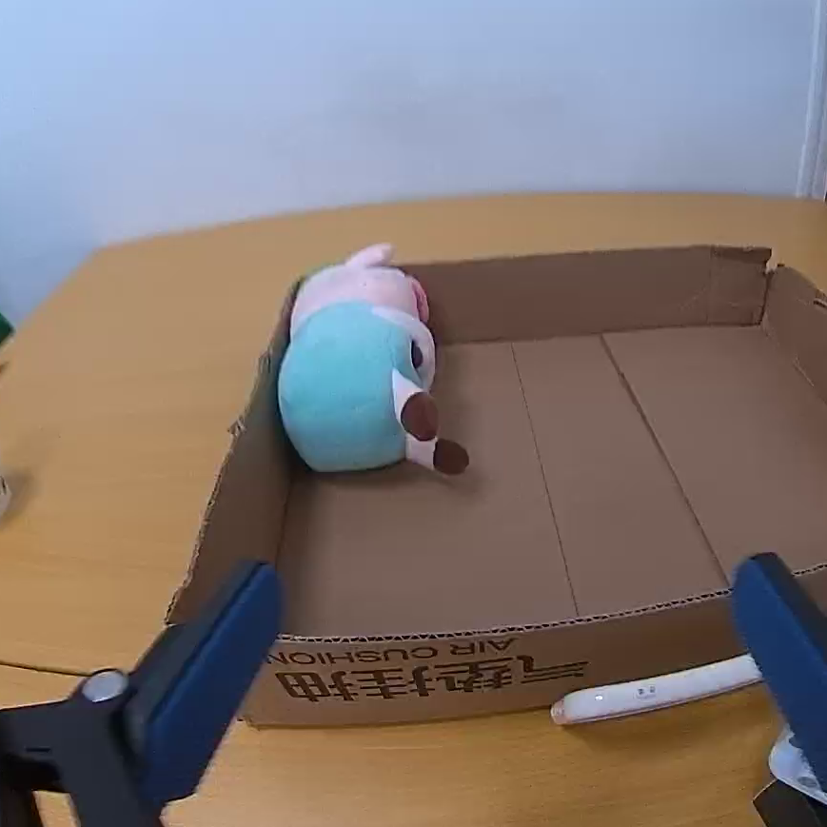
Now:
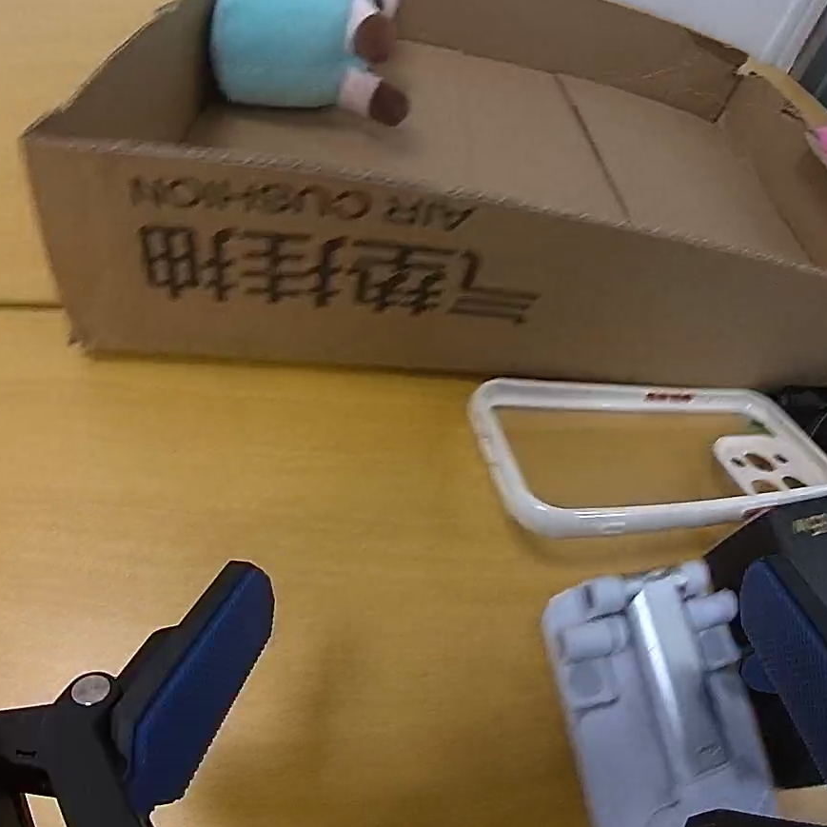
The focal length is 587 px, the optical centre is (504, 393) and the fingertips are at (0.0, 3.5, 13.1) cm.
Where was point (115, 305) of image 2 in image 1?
[268, 705]
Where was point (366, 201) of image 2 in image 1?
[434, 649]
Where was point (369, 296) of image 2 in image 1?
[458, 687]
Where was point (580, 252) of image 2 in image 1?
[608, 637]
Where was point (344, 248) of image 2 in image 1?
[428, 670]
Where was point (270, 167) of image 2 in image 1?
[358, 644]
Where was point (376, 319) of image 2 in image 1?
[468, 695]
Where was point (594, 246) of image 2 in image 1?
[624, 628]
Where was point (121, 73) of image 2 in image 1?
[221, 513]
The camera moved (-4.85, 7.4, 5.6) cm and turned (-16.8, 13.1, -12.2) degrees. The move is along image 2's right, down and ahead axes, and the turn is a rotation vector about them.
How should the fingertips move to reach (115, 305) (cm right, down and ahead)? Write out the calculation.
Match in image 1: (268, 705)
Lens distortion: too large to triangulate
Depth ≈ 16.1 cm
Right of the camera ≈ -12.8 cm
Down from the camera ≈ -2.9 cm
From the fingertips = (right, down, depth) − fingertips = (-12.8, -2.9, 16.1) − (0.0, 3.5, 13.1) = (-12.8, -6.4, 3.0) cm
Would the fingertips close on that exact spot? no
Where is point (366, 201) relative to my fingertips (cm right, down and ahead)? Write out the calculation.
Match in image 1: (434, 649)
Lens distortion: too large to triangulate
Depth ≈ 14.9 cm
Right of the camera ≈ -3.7 cm
Down from the camera ≈ -5.2 cm
From the fingertips = (right, down, depth) − fingertips = (-3.7, -5.2, 14.9) − (0.0, 3.5, 13.1) = (-3.7, -8.7, 1.8) cm
Would the fingertips close on that exact spot? no
